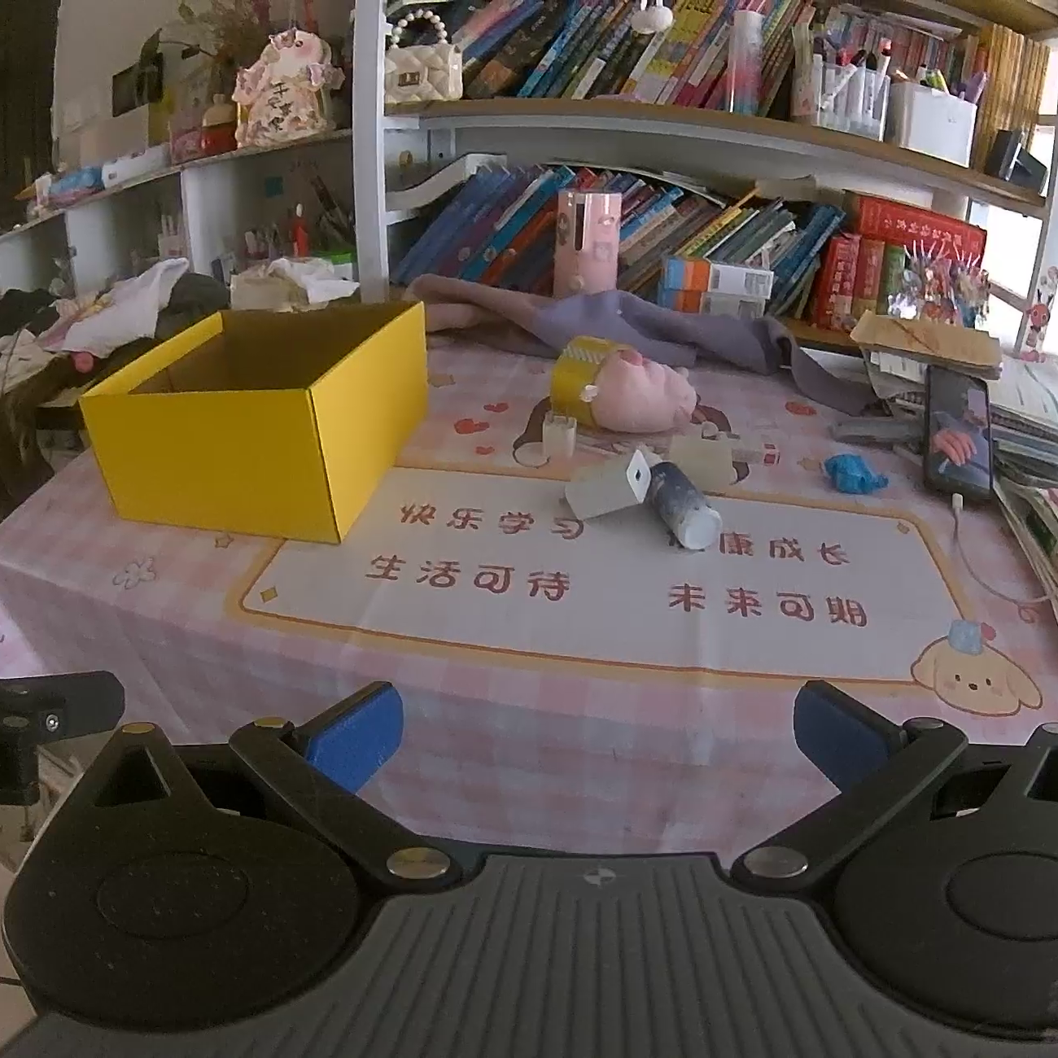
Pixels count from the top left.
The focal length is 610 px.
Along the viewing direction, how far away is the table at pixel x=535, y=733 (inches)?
roughly 12.5 in
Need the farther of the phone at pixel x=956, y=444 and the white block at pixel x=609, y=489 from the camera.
the phone
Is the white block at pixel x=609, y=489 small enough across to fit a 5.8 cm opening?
yes
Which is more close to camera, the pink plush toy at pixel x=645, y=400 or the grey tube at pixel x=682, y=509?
the grey tube
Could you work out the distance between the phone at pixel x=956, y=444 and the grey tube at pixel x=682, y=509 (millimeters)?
roughly 318 mm
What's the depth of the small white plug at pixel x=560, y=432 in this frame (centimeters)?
roughly 50.8 cm
